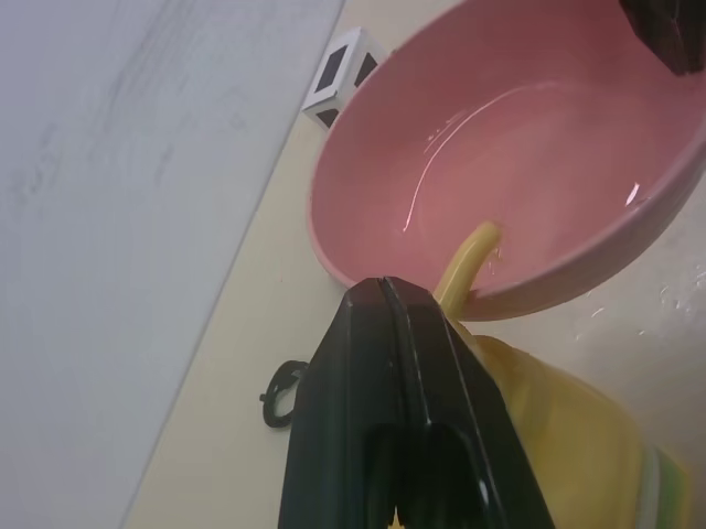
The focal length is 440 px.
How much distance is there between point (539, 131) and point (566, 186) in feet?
0.101

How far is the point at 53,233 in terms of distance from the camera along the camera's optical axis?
0.503m

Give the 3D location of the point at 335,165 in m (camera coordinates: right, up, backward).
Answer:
(-0.007, 0.046, -0.200)

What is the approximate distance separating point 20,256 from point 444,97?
51.3 cm

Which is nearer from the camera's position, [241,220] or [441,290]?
[441,290]

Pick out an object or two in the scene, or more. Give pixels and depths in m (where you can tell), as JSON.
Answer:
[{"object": "small black-and-white marker cube", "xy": [344, 72], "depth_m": 0.490}, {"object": "small black ring", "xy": [282, 388]}]

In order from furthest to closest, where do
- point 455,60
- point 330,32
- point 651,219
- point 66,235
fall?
point 330,32 → point 66,235 → point 455,60 → point 651,219

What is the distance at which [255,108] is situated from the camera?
0.652 m

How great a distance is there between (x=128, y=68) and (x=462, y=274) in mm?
585

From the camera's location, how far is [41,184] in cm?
49.3

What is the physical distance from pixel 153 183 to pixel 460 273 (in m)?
0.561

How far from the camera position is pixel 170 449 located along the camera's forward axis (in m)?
0.524

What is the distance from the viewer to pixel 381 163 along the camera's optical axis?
207mm

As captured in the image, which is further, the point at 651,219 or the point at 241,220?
the point at 241,220

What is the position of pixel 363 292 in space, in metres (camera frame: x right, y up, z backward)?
(0.002, -0.005, -0.082)

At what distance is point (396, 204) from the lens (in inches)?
8.02

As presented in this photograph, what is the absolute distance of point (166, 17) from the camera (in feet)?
1.852

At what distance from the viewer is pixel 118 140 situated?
1.761 ft
